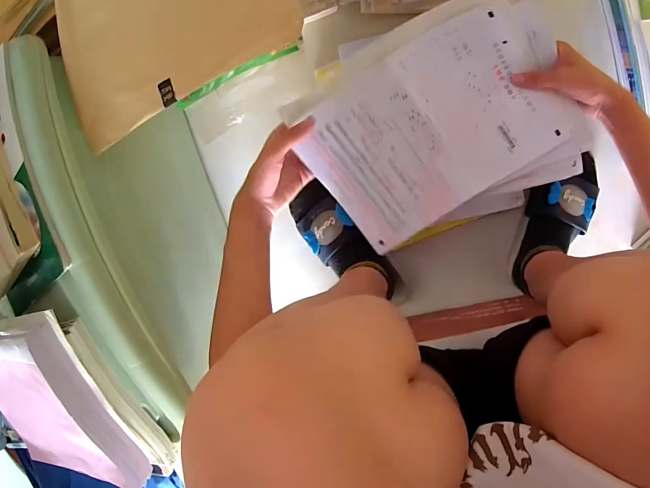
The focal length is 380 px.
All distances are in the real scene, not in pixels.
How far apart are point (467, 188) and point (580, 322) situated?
28.0cm

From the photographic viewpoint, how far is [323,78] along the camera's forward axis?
530 millimetres

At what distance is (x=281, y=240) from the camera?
2.561 ft

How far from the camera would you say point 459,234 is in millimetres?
580

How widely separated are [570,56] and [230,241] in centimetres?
46.5

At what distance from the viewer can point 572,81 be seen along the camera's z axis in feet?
1.144

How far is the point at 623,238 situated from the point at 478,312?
0.318 metres

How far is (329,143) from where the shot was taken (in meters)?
0.461

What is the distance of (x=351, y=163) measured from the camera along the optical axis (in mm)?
471

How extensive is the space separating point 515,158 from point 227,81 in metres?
0.348

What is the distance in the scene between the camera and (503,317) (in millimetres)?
568

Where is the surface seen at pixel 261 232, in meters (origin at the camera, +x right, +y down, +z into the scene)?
(-0.079, -0.015, 0.466)

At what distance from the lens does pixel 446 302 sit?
1.983 feet

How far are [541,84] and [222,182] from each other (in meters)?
0.507

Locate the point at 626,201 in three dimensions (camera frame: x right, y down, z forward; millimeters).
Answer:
(530, -87, 523)

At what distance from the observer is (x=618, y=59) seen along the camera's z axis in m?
0.402

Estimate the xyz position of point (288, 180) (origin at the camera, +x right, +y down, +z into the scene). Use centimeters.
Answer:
(-4.9, -8.0, 48.6)

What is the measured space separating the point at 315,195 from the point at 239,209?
0.438ft
